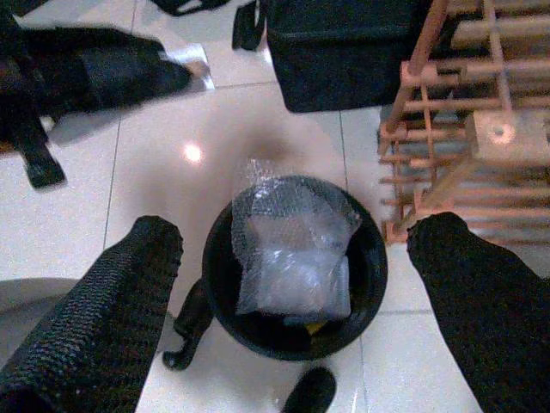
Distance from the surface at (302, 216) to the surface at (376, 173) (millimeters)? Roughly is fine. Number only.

252

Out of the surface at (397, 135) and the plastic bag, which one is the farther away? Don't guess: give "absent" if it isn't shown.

surface at (397, 135)

